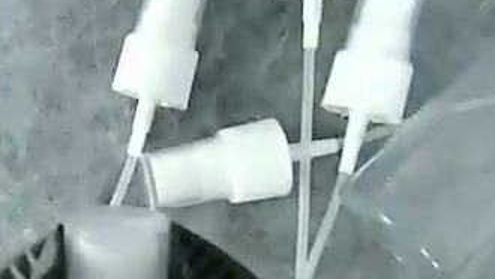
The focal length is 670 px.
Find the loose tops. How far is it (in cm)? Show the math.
Location: (224, 164)
Opposite edges: (151, 184), (289, 155)
Span in the image = sqrt((289 - 151)^2 + (184 - 155)^2) = 141 px
Real span: about 3.8 cm
Distance from the camera = focal length * real span / span in the image = 670 * 3.8 / 141 = 18.1 cm
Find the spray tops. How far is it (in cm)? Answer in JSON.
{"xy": [164, 53], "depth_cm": 18.3}
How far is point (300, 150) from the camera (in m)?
0.191
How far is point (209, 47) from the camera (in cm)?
19.8
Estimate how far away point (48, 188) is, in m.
0.203
